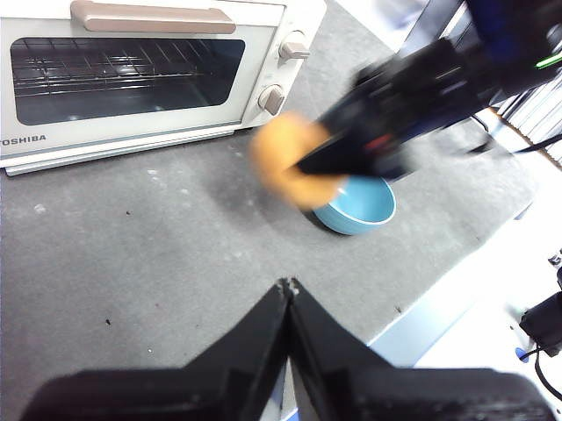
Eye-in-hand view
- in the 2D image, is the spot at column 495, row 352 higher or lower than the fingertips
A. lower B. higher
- A.
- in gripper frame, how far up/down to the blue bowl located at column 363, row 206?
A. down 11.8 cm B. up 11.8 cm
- A.
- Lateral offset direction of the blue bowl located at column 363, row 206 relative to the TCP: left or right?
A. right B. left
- A.
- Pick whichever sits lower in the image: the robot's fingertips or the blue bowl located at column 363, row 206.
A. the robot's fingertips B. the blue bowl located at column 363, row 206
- A.
